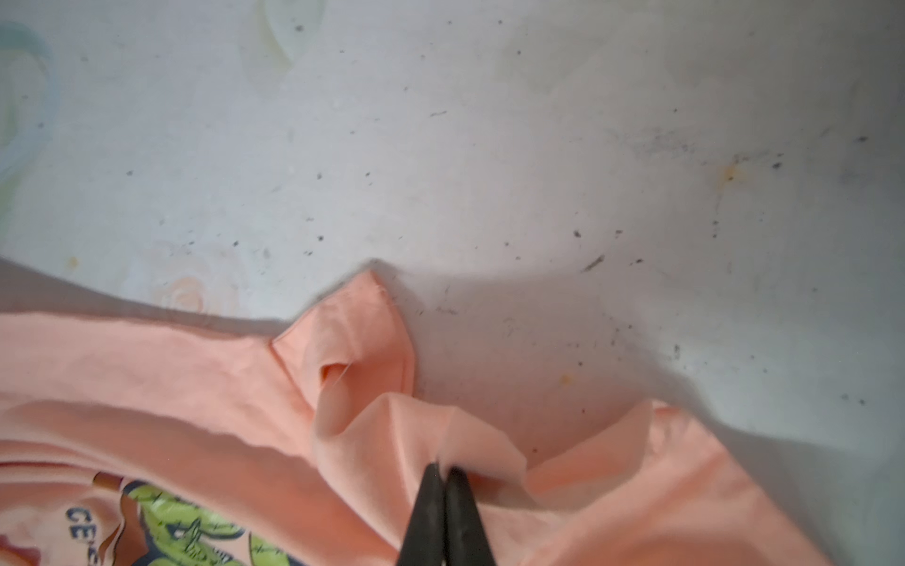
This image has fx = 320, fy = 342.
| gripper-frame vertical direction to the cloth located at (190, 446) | down |
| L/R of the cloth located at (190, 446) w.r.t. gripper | left |
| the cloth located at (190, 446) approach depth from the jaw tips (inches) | 2.7 |
